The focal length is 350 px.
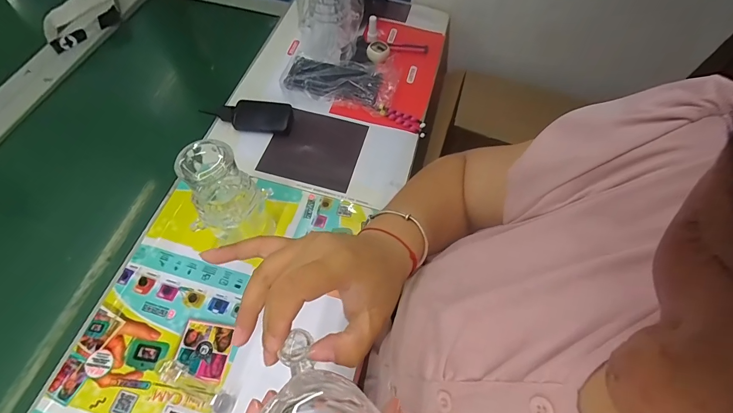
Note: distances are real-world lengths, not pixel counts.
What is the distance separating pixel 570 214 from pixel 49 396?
0.55 meters

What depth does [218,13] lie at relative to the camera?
2.439 ft

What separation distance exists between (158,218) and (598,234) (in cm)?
51.2

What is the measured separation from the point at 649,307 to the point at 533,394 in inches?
3.36

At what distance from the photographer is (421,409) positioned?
278 millimetres

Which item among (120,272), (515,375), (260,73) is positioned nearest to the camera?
(515,375)

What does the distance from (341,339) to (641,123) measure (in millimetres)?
231

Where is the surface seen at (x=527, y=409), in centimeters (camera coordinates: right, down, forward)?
(10.1, 12.8, 22.0)

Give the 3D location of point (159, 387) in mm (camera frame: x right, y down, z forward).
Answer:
(-235, 205, 396)

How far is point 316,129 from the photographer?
0.60 metres

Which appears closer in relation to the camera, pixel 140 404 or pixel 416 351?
pixel 416 351

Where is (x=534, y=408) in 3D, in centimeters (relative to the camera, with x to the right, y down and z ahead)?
(10.5, 12.5, 21.7)

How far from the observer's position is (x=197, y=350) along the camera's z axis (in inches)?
16.43

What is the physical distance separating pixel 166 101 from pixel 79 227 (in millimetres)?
355

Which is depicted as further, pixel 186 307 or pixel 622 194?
pixel 186 307

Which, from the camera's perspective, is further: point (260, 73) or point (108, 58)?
point (108, 58)

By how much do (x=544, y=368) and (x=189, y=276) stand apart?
419 millimetres

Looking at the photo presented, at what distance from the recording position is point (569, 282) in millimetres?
222

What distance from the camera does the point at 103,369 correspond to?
399 millimetres

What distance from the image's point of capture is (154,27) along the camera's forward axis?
76.5 centimetres

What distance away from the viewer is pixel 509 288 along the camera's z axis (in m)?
0.25

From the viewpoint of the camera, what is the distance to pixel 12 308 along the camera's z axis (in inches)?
27.91

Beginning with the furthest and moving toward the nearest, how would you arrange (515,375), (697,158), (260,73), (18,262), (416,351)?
1. (18,262)
2. (260,73)
3. (416,351)
4. (515,375)
5. (697,158)
